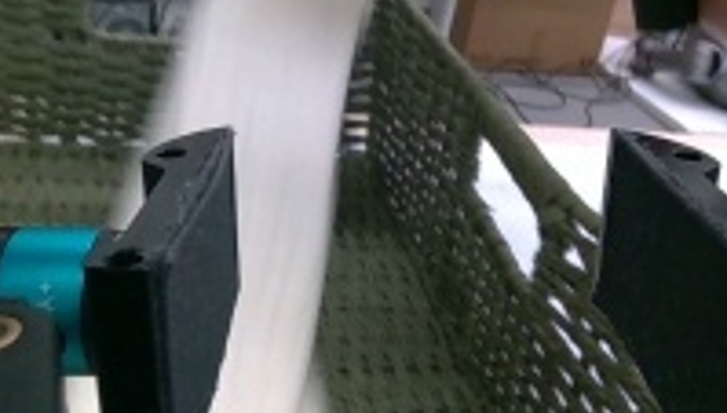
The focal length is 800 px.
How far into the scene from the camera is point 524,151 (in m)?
0.28

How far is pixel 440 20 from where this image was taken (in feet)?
7.10

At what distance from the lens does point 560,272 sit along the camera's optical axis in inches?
10.61

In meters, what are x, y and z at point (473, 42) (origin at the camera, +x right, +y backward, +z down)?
(0.361, -2.605, -0.546)

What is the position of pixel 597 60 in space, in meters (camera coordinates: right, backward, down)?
(0.834, -2.826, -0.525)

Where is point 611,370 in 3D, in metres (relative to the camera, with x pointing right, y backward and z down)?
(0.075, -0.247, 0.050)

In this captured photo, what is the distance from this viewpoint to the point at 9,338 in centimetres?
6.5

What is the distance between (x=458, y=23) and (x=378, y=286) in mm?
2344

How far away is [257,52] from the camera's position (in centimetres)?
31.0

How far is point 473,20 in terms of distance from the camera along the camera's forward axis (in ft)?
8.39

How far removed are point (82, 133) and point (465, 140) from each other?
0.23m

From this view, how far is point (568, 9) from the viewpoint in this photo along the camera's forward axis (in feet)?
8.66

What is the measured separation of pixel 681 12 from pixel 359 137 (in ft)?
0.73

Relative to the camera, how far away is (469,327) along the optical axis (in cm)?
34.8

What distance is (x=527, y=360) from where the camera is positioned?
29.6 centimetres
